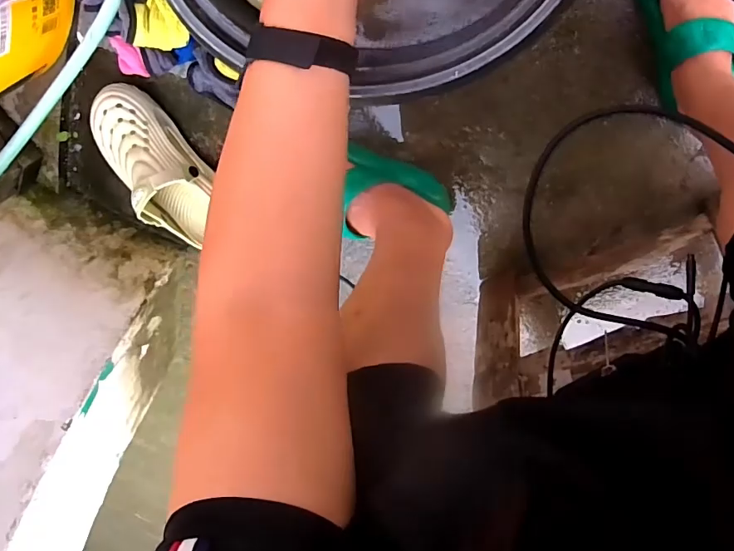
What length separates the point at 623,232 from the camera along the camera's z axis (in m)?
0.678

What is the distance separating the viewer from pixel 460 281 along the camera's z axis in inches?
30.53

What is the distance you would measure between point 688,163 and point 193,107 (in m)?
0.691

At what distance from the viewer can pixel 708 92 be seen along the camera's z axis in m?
0.385

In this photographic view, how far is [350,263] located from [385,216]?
18.8 centimetres

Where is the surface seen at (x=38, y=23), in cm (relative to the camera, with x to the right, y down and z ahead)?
(-43.2, -29.5, 49.3)

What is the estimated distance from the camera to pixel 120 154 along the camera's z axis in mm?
632

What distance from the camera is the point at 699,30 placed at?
0.391 m

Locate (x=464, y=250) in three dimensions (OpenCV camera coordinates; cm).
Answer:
(14.4, -3.7, 74.9)

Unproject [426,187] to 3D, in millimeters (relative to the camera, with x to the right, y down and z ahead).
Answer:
(80, -118, 675)

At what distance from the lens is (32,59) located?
52.9 cm

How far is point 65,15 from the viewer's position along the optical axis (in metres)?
0.541

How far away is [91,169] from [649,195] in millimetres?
862

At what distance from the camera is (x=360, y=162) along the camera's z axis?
623mm

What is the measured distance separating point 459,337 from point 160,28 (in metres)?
0.643

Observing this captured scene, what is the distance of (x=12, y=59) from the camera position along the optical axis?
0.484 m
